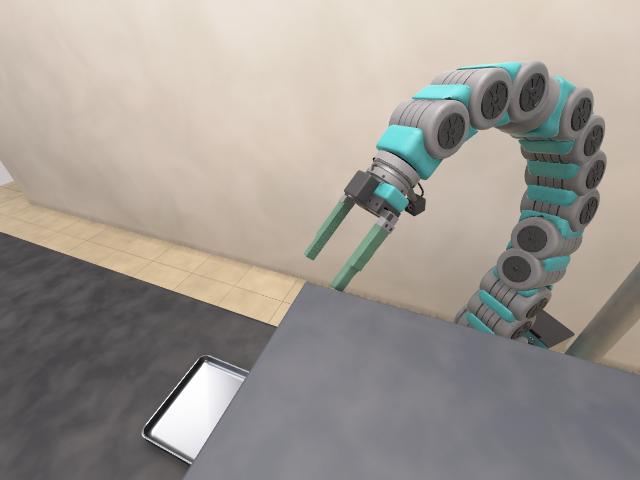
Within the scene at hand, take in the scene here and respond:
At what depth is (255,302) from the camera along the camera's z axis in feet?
5.325

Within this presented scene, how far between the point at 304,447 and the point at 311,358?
0.254ft

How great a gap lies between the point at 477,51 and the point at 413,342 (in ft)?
3.132

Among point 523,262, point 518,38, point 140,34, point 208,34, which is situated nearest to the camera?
point 523,262

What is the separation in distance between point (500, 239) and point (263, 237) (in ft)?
3.820

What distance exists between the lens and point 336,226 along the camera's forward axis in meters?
0.452

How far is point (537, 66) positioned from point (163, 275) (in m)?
1.949

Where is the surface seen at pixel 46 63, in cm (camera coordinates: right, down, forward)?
(-146.3, -94.4, 157.4)

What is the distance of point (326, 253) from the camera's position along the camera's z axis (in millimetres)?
1572

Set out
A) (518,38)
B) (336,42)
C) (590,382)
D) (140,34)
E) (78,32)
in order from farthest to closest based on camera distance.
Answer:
1. (78,32)
2. (140,34)
3. (336,42)
4. (518,38)
5. (590,382)

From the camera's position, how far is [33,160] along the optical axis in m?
2.170

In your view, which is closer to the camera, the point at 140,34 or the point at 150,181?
the point at 140,34

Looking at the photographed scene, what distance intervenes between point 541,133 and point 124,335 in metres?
0.783

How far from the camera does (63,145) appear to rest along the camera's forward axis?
1.926 meters

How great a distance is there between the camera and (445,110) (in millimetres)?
348

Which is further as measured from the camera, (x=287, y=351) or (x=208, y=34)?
(x=208, y=34)

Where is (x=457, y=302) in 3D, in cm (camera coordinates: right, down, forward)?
(66.5, 30.2, 142.4)

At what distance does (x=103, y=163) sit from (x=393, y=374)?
2.236 meters

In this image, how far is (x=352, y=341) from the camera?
12.28 inches

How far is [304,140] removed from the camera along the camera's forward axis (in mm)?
1254

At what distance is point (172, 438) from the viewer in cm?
39.8

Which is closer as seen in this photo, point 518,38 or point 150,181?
point 518,38

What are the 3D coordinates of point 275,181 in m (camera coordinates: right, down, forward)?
(-0.217, -0.285, 1.433)
